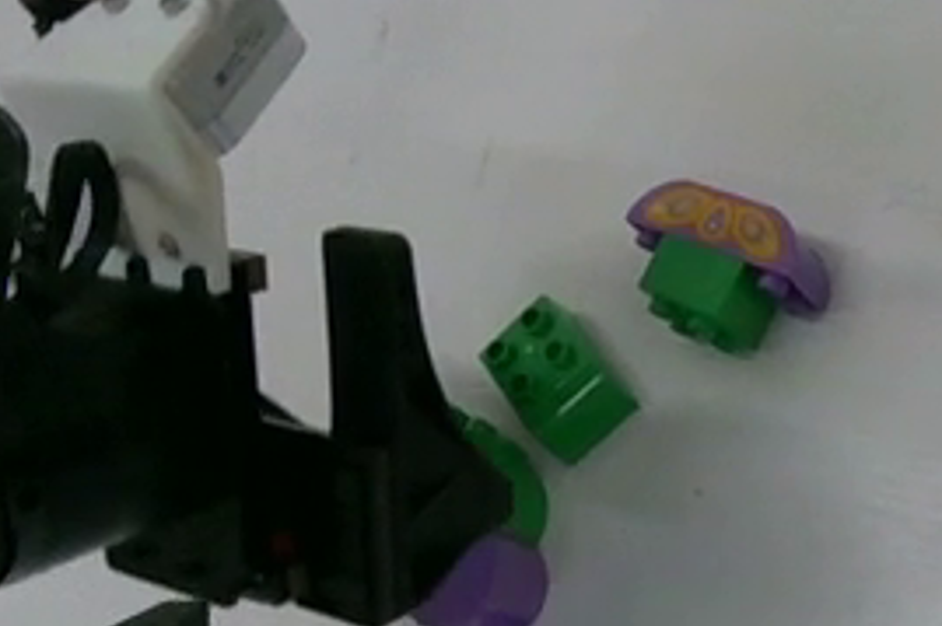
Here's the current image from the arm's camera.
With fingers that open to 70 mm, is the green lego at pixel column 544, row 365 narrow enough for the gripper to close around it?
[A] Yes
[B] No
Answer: A
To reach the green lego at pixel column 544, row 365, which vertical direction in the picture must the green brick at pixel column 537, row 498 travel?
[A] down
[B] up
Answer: B
